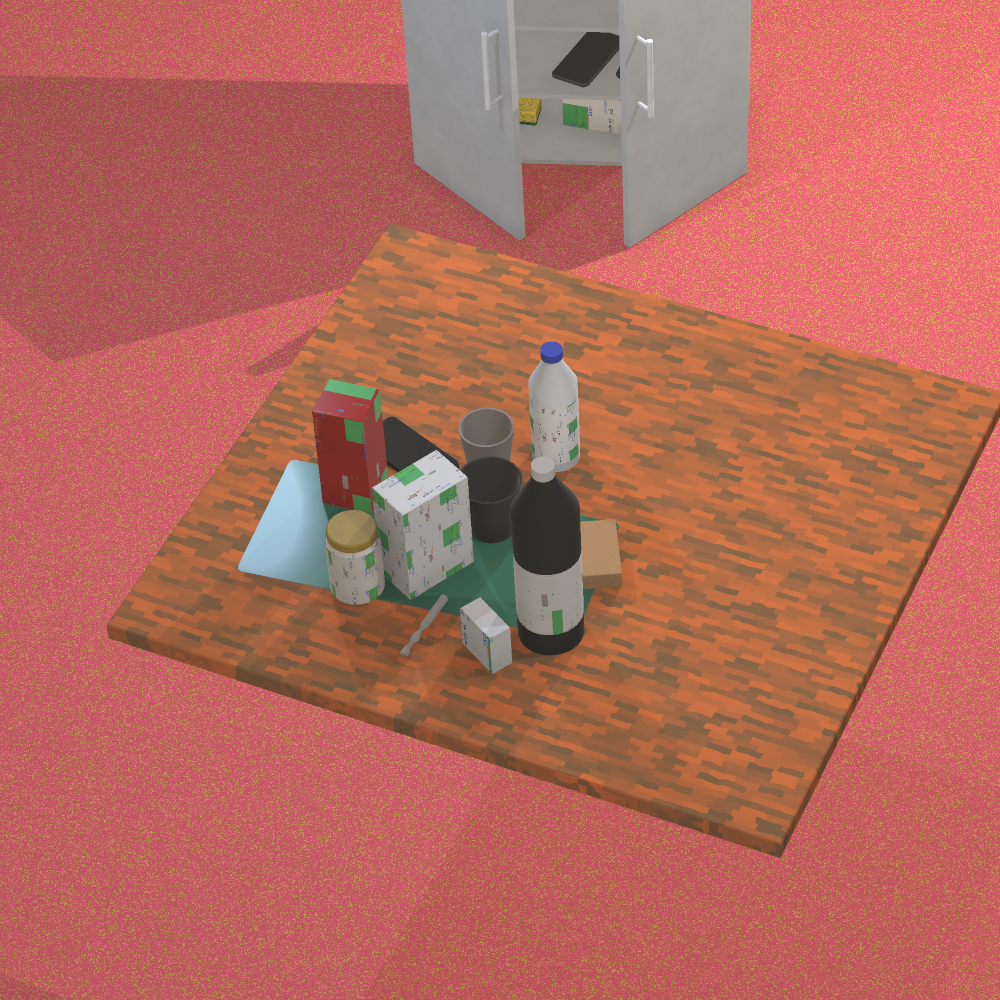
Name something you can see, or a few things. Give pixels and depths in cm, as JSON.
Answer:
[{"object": "cup", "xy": [486, 434], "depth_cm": 464.7}]

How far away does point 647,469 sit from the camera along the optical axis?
4.655m

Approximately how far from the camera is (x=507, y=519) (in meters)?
4.538

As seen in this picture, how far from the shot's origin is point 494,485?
4583 mm

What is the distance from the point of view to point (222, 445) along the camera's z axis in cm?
575.8

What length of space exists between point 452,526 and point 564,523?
25.4 centimetres

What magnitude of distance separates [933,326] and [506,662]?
1.728m

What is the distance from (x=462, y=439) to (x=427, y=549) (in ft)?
0.645

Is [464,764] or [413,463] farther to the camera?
[464,764]

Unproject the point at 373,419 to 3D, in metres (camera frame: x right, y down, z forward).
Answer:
(-0.169, -0.108, 4.534)

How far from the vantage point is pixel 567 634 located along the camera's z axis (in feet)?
14.456

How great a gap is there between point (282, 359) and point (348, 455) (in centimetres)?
137.5

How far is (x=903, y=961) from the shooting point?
4955 millimetres

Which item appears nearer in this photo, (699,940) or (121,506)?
(699,940)

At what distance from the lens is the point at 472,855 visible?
5126 mm

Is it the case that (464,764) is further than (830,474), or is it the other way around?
(464,764)

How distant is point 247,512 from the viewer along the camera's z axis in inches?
182.33

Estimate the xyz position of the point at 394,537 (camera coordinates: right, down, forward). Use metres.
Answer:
(-0.138, 0.049, 4.444)
